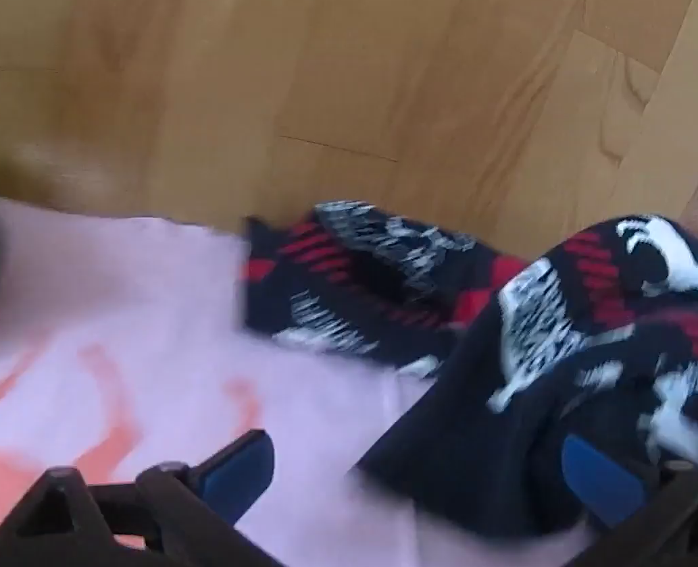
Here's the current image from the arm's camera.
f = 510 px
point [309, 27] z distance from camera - 26.5 centimeters
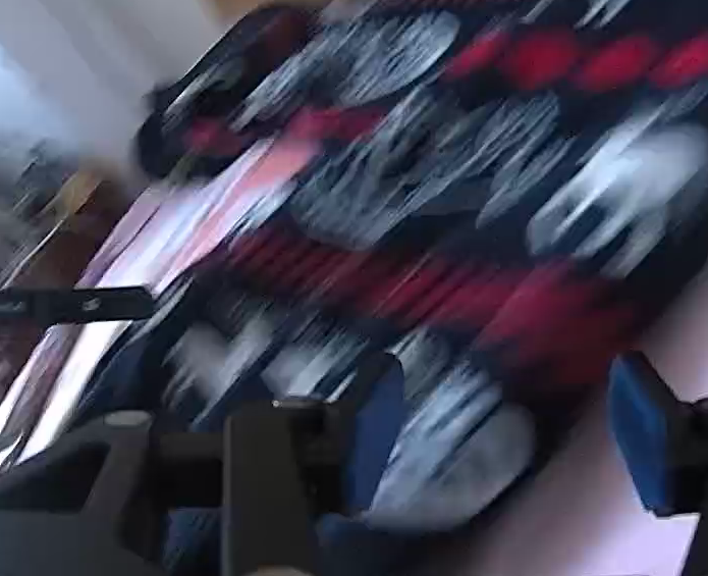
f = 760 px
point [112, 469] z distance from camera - 8.4 centimeters
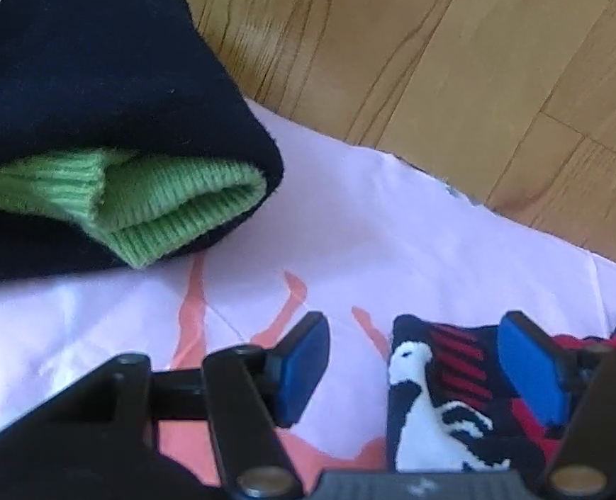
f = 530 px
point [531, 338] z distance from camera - 11.5 centimeters
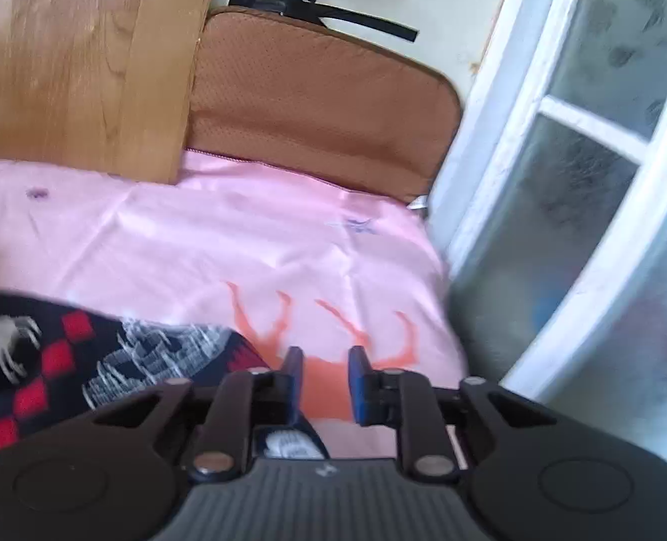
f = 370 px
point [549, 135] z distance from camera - 36.5 centimeters
